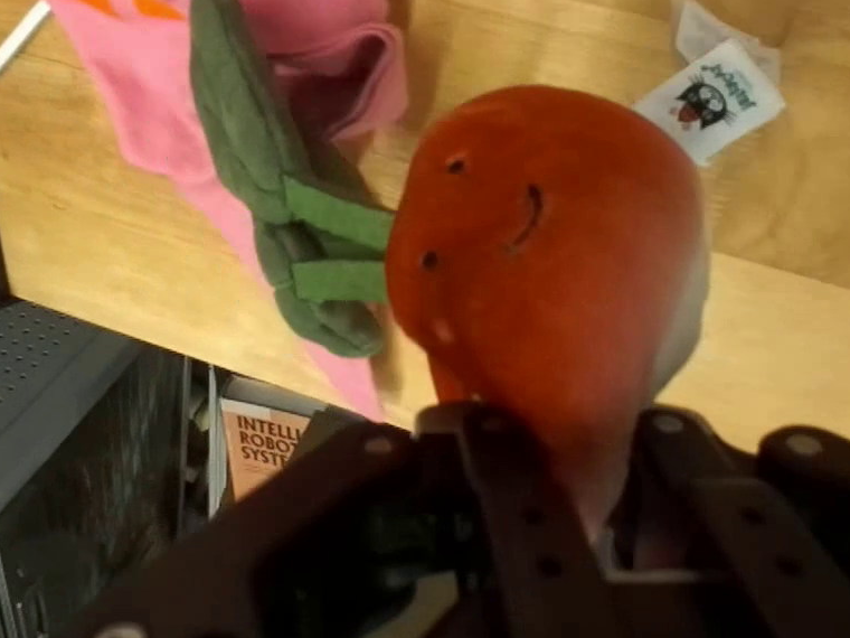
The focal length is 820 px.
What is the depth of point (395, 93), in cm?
27.3
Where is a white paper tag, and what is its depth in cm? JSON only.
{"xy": [718, 101], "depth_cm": 27.3}
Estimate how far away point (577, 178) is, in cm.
12.9
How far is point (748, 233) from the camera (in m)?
0.298
